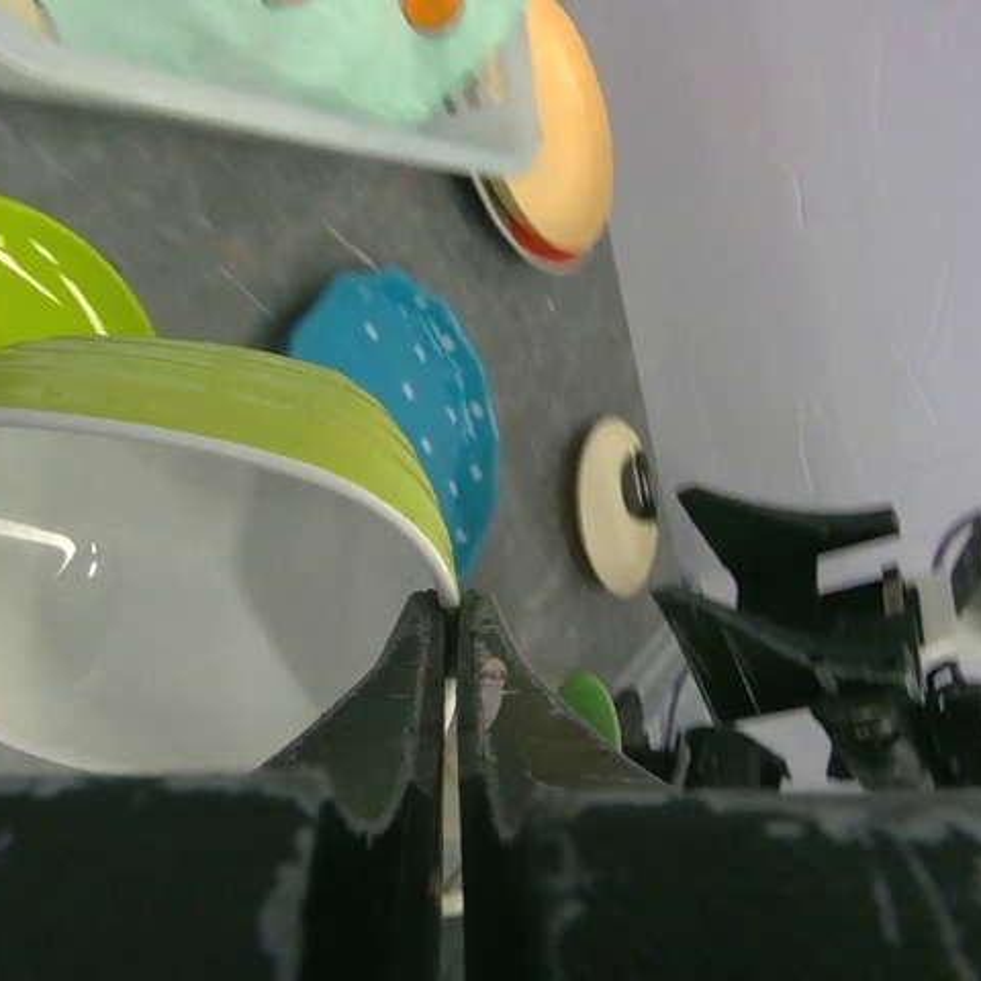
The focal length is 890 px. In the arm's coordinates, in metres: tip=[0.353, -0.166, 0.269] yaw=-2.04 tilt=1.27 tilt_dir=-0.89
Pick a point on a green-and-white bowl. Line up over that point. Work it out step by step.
Green-and-white bowl: pixel (115, 552)
Where the gripper would land: (247, 613)
Error right in the picture ≈ -0.018 m
Error up in the picture ≈ 0.012 m
Picture right, in the arm's axes = (cos(yaw), sin(yaw)) = (cos(-2.04), sin(-2.04)) = (-0.452, -0.892)
Picture up, in the arm's axes = (-sin(yaw), cos(yaw)) = (0.892, -0.452)
Move = error right × picture right + error up × picture up = -0.018 × (-0.452, -0.892) + 0.012 × (0.892, -0.452) = (0.019, 0.011) m
Goal = tip + move = (0.353, -0.166) + (0.019, 0.011) = (0.372, -0.155) m
Distance to move = √(0.019² + 0.011²) = 0.022 m
Lined up already (within 0.02 m)? 0.022 ≥ 0.02, so no
